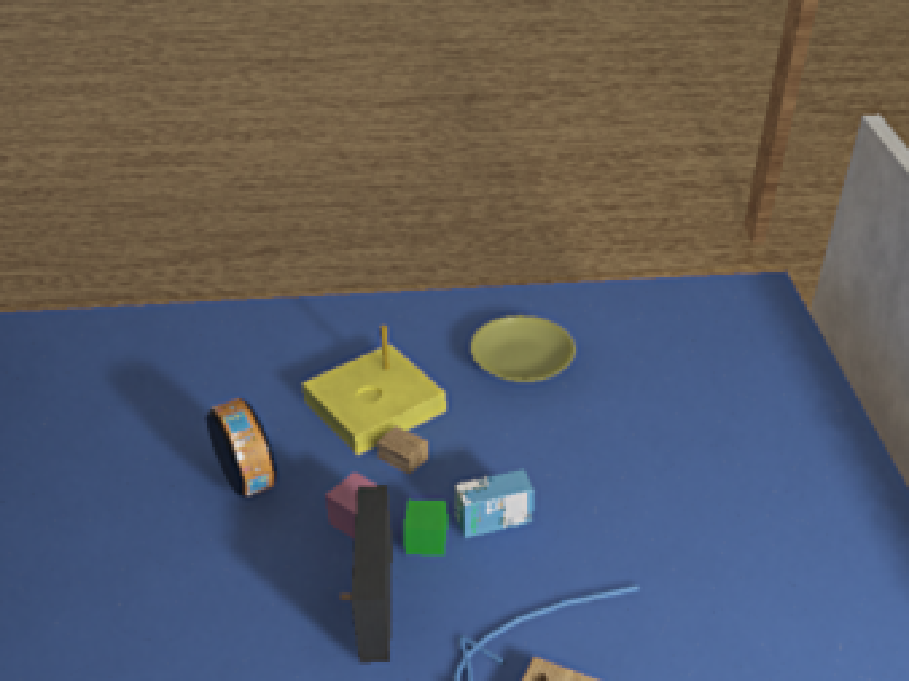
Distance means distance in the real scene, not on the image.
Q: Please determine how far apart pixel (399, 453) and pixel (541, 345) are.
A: 9.2 inches
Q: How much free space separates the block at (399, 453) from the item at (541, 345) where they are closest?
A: 4.7 inches
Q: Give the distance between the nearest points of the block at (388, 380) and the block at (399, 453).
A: 0.3 inches
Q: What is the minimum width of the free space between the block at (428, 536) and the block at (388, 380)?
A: 4.2 inches
